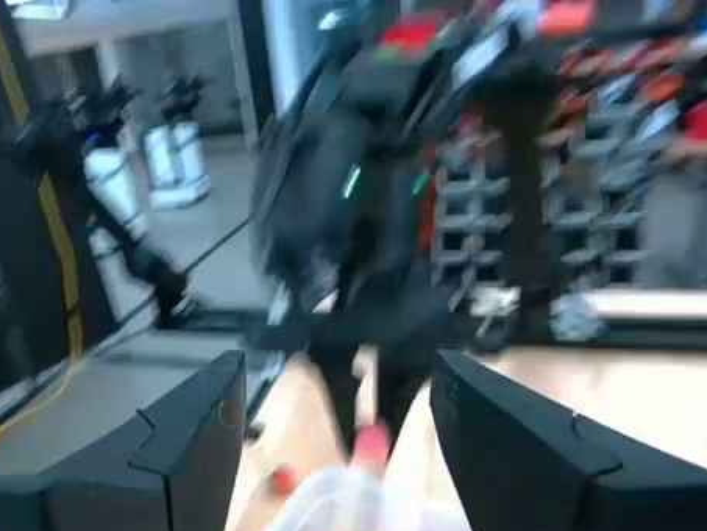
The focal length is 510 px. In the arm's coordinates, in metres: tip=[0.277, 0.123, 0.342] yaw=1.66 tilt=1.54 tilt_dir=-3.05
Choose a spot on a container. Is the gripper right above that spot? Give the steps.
Container: at (342, 509)
Spot straight below the gripper: below the image
Gap right in the image ~ -0.011 m
Gap up in the image ~ 0.242 m
Image right, in the arm's axes = (cos(yaw), sin(yaw)) = (cos(1.66), sin(1.66)) = (-0.089, 0.996)
Image up, in the arm's axes = (-sin(yaw), cos(yaw)) = (-0.996, -0.089)
Move = gap right * image right + gap up * image up = -0.011 * (-0.089, 0.996) + 0.242 * (-0.996, -0.089) = (-0.240, -0.032) m
New position = tip + move = (0.277, 0.123) + (-0.240, -0.032) = (0.037, 0.091) m
Length of the move = sqrt((-0.240)**2 + (-0.032)**2) = 0.242 m
Lined up (within 0.02 m)? 0.242 >= 0.02, so no
